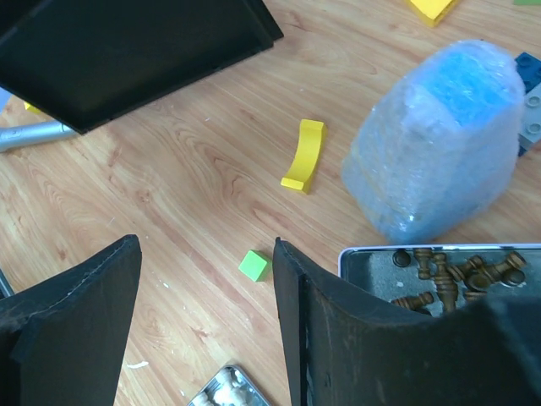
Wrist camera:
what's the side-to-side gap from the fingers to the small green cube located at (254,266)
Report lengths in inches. right 1.6
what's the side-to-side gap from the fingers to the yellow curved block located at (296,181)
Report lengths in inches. right 3.4
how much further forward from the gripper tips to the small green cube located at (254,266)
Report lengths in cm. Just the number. 11.1
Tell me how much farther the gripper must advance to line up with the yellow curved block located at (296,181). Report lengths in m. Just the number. 0.177
